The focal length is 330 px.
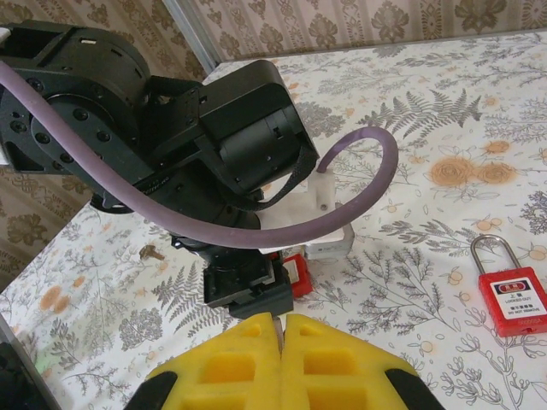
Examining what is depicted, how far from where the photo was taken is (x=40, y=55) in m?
0.156

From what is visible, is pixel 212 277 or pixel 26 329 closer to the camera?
pixel 212 277

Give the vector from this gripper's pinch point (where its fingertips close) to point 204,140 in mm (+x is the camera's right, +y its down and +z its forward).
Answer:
(-41, -72, 93)

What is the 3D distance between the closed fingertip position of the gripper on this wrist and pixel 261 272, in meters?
0.170

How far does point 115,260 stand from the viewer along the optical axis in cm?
51.6

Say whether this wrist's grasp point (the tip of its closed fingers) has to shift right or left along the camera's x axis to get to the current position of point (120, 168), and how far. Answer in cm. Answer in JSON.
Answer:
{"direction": "left", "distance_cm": 8.3}

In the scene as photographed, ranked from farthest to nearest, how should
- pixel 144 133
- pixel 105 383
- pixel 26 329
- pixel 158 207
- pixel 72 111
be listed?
pixel 26 329
pixel 105 383
pixel 144 133
pixel 72 111
pixel 158 207

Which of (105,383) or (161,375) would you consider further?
(105,383)

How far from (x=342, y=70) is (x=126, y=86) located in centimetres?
50.3

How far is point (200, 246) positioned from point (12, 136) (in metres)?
0.132

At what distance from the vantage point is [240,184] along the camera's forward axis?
207 mm

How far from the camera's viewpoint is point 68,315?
18.93 inches

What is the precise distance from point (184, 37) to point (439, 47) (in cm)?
62.5

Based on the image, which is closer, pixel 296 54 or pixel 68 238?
pixel 68 238

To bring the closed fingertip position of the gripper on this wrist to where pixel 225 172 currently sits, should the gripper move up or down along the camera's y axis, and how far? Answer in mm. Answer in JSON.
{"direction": "up", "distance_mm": 55}

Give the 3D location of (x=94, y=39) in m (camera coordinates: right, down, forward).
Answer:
(-0.100, -0.091, 0.182)

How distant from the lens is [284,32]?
0.736m

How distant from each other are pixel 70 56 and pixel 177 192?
0.088m

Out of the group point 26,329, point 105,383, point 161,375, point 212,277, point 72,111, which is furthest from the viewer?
point 26,329

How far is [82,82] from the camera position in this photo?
14.9 cm

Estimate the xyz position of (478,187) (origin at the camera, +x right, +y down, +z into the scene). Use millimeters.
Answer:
(210, -18, 344)

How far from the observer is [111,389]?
37.0 centimetres

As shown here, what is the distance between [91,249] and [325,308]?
17.07 inches

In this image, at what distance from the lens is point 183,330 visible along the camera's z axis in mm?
382

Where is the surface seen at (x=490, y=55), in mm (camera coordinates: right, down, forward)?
(301, -210, 464)

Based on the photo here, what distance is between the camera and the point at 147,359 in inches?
14.86

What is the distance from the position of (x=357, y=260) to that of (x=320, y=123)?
0.836 ft
